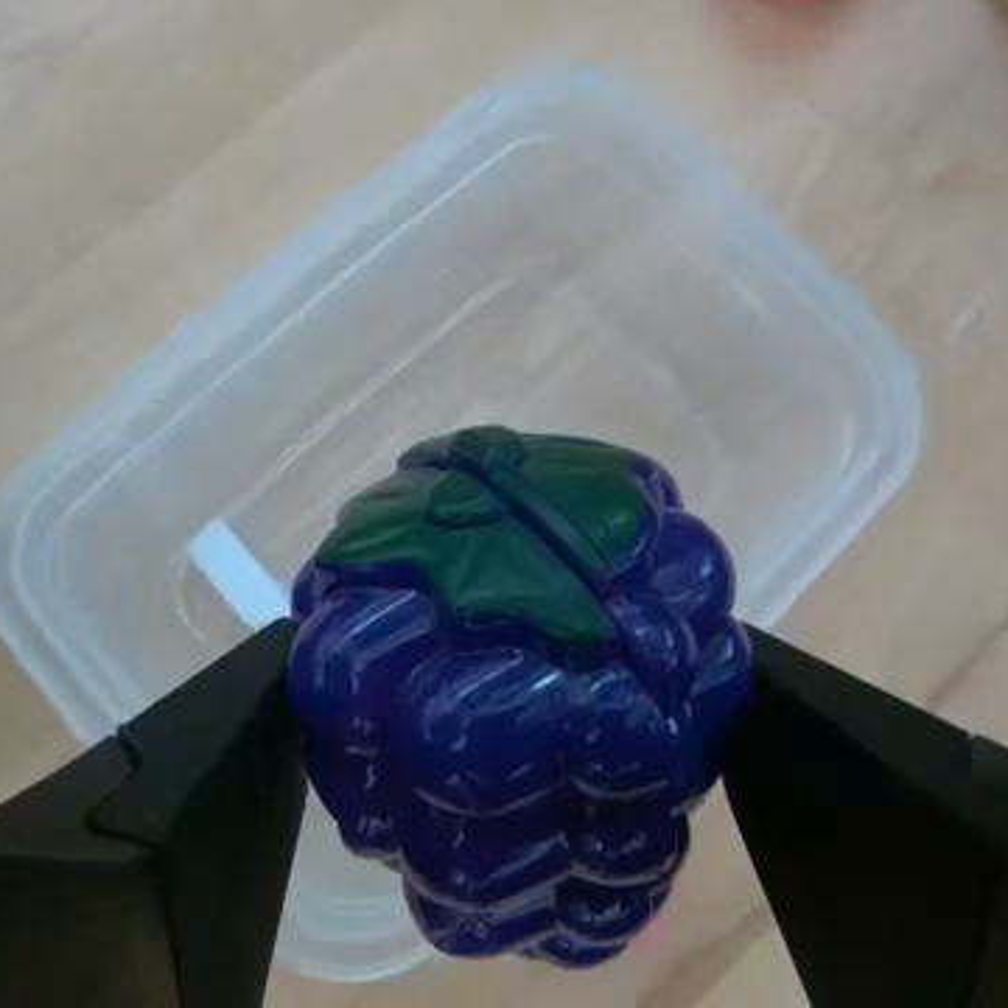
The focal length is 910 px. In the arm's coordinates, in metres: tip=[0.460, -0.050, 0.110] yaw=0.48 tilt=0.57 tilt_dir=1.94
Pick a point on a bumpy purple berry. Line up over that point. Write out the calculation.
Bumpy purple berry: pixel (519, 712)
Where the gripper would land: (525, 669)
Error right in the picture ≈ -0.006 m
Error up in the picture ≈ -0.005 m
Picture right, in the arm's axes = (cos(yaw), sin(yaw)) = (cos(0.48), sin(0.48)) = (0.887, 0.462)
Picture up, in the arm's axes = (-sin(yaw), cos(yaw)) = (-0.462, 0.887)
Move = error right × picture right + error up × picture up = -0.006 × (0.887, 0.462) + (-0.005) × (-0.462, 0.887) = (-0.003, -0.007) m
New position = tip + move = (0.460, -0.050) + (-0.003, -0.007) = (0.457, -0.057) m
Length of the move = √((-0.003)² + (-0.007)²) = 0.008 m
Lined up before moving (within 0.02 m)? 0.008 < 0.02, so yes
